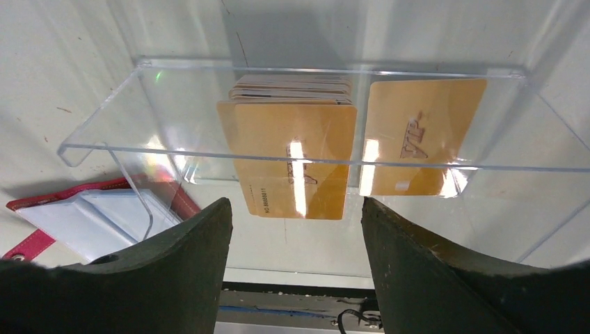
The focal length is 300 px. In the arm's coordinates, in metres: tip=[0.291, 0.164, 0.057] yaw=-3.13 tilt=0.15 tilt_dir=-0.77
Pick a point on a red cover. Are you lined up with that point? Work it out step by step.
Red cover: at (168, 191)
Spot straight below the gripper: (300, 177)
Error right in the picture ~ -0.100 m
Error up in the picture ~ -0.050 m
Picture right, in the arm's axes = (cos(yaw), sin(yaw)) = (cos(-3.13), sin(-3.13)) = (-1.000, -0.012)
Picture up, in the arm's axes = (-sin(yaw), cos(yaw)) = (0.012, -1.000)
Move = error right * picture right + error up * picture up = -0.100 * (-1.000, -0.012) + (-0.050) * (0.012, -1.000) = (0.099, 0.051) m
New position = tip + move = (0.291, 0.164) + (0.099, 0.051) = (0.390, 0.215) m
Length of the move = sqrt(0.099**2 + 0.051**2) = 0.111 m
Lined up (within 0.02 m)? 0.111 >= 0.02, so no
